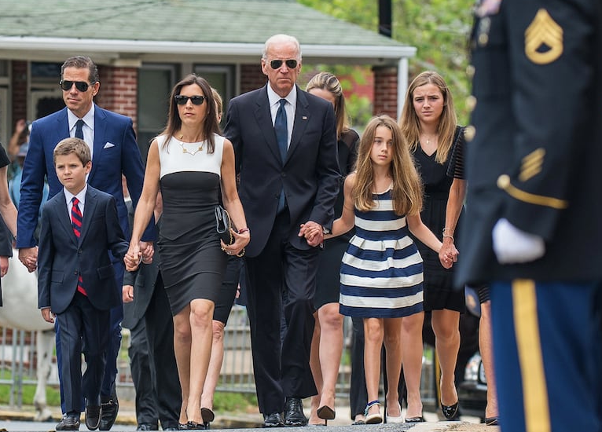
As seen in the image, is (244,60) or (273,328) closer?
(273,328)

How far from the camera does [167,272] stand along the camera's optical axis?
670 inches

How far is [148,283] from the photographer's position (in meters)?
19.1

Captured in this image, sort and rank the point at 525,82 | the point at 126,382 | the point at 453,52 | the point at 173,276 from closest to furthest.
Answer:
the point at 525,82 < the point at 173,276 < the point at 126,382 < the point at 453,52

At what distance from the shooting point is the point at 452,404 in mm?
18204

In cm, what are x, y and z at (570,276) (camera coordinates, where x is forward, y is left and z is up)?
(761, -79, -18)

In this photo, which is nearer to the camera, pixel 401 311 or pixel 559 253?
pixel 559 253

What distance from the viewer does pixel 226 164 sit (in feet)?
56.2

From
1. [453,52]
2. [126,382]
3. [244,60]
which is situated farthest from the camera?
[453,52]

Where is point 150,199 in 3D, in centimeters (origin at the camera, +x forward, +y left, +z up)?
(1709, 100, 11)

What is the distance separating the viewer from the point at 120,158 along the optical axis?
60.1 feet

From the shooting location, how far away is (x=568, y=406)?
7.54 meters

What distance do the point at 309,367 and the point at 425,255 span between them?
121 cm

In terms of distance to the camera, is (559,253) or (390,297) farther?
(390,297)

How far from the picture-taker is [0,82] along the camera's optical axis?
40024 millimetres

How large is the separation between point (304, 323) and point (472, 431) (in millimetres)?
3010

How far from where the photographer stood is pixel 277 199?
17578 millimetres

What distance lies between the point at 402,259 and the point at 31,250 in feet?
8.50

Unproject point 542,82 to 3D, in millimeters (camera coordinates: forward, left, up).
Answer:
(7525, -704, 388)

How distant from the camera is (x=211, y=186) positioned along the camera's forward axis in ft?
55.7

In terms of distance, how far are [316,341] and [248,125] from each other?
8.22ft

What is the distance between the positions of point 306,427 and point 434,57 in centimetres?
4704

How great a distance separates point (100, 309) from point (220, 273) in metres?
1.03
